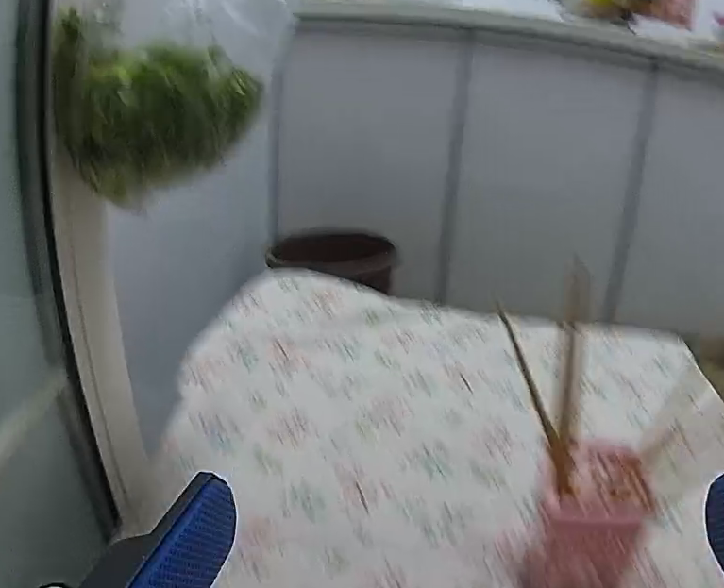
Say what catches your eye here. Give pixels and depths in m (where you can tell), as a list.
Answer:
- dark bin [333,259]
- pink utensil holder [583,532]: 0.332 m
- patterned tablecloth [333,457]: 0.521 m

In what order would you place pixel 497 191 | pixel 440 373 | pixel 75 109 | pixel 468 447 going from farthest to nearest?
pixel 497 191 > pixel 440 373 > pixel 468 447 > pixel 75 109

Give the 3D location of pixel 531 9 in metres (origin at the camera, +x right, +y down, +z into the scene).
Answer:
(0.464, -0.844, 1.514)

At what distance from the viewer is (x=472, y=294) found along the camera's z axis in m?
1.311

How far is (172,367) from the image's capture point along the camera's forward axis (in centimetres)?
85.5

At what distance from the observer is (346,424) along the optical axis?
1.853ft

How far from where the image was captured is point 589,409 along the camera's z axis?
1.944ft

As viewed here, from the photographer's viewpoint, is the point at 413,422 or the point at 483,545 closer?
the point at 483,545

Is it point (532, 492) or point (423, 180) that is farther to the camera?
point (423, 180)

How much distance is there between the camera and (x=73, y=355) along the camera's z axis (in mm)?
400

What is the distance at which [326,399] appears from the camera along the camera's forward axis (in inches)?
23.65

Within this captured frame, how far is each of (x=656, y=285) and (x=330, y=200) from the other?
0.777 meters

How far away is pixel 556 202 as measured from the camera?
1199mm

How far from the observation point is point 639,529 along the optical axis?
1.060ft

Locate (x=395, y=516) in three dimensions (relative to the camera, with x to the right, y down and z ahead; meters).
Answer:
(0.023, 0.182, 0.454)

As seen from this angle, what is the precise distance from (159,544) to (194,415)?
0.462 meters

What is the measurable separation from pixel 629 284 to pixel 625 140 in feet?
1.122

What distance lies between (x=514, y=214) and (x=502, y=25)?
1.351 ft
